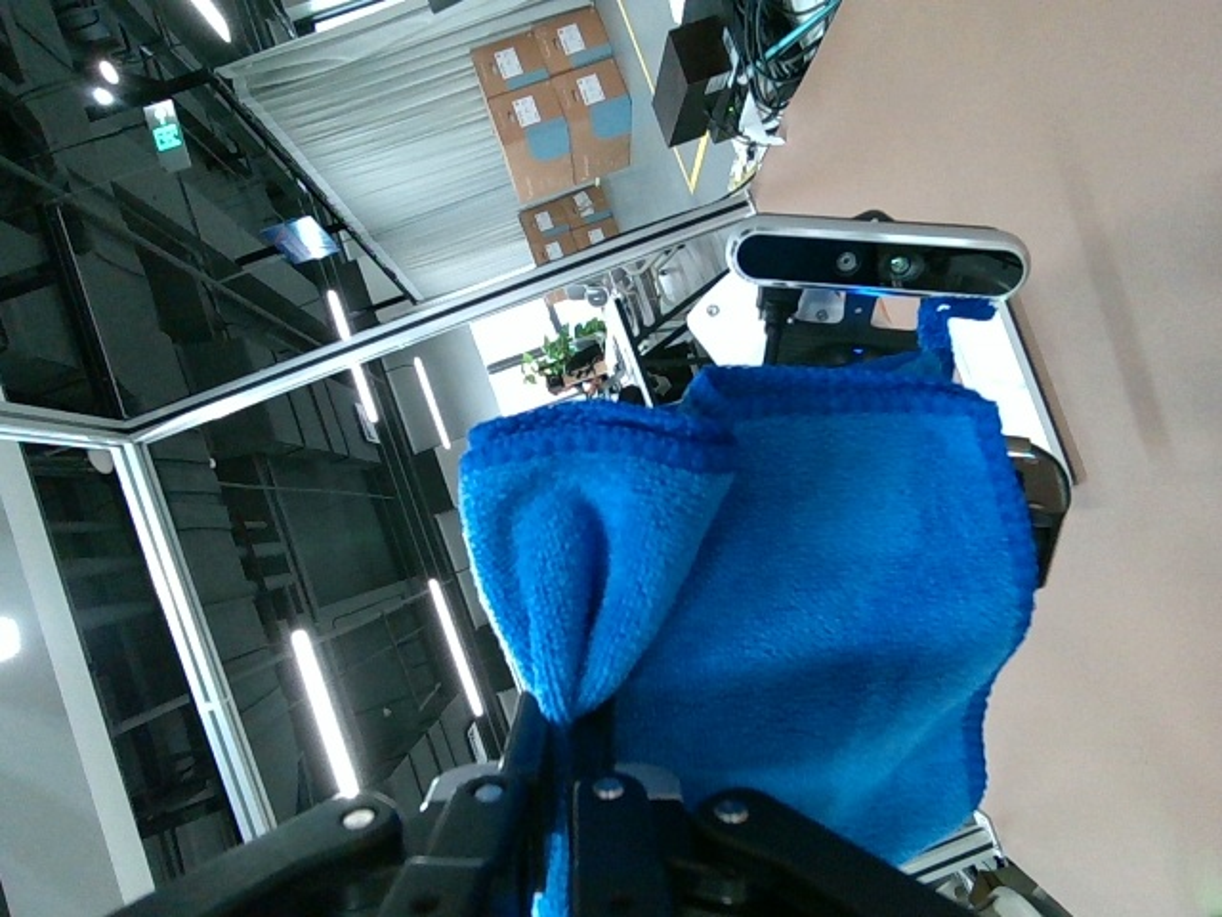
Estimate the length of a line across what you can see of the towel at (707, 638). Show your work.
Real span: about 10.1 cm
Edges: (527, 686), (1033, 553)
Span in the image = sqrt((1033 - 527)^2 + (686 - 553)^2) = 523 px
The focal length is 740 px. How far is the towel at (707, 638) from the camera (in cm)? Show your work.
Depth = focal length * real span / span in the image = 740 * 10.1 / 523 = 14.3 cm
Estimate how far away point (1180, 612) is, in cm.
57.1
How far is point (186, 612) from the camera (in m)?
1.194
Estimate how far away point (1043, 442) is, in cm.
65.7
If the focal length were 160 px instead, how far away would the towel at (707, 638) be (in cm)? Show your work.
Depth = focal length * real span / span in the image = 160 * 10.1 / 523 = 3.1 cm
